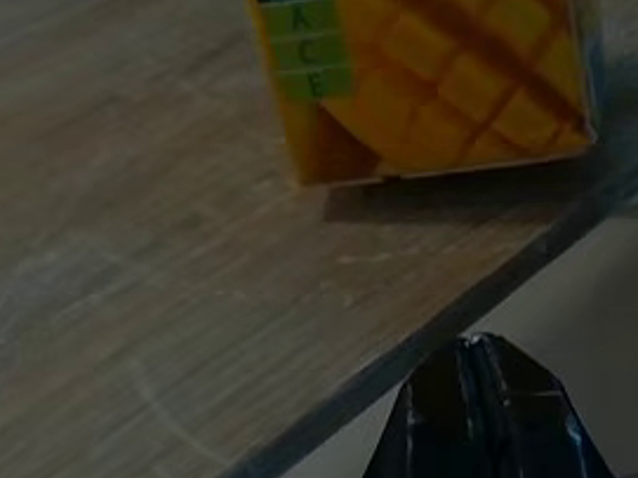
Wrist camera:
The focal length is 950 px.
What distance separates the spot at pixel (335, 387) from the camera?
Roughly 17.4 centimeters from the viewpoint.
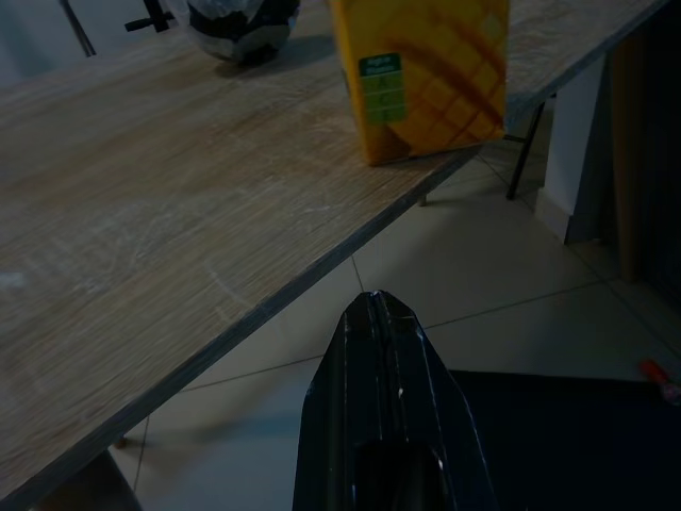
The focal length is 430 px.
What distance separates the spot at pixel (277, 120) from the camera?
Roughly 28.9 centimeters from the viewpoint.
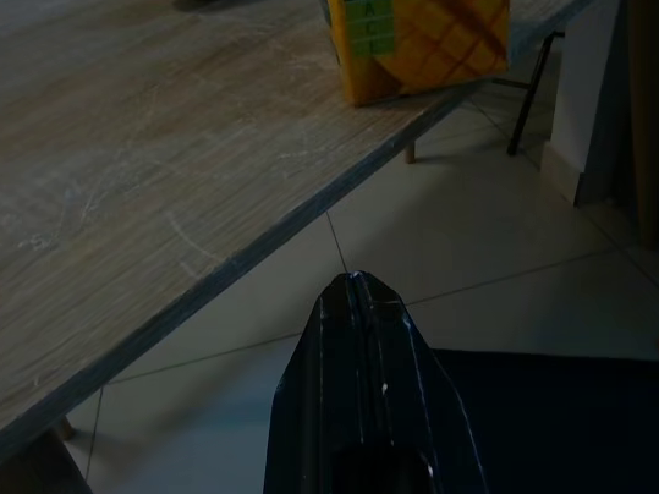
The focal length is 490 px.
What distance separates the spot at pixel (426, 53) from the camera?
Roughly 20.2 centimeters from the viewpoint.
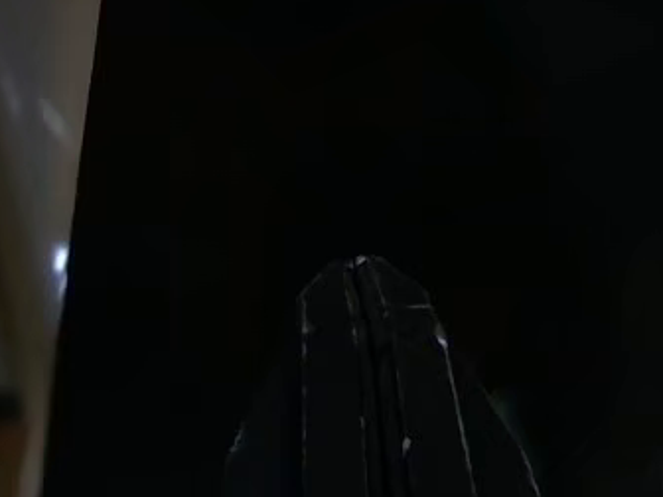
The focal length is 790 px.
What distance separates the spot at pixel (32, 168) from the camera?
Roughly 66.5 centimeters from the viewpoint.
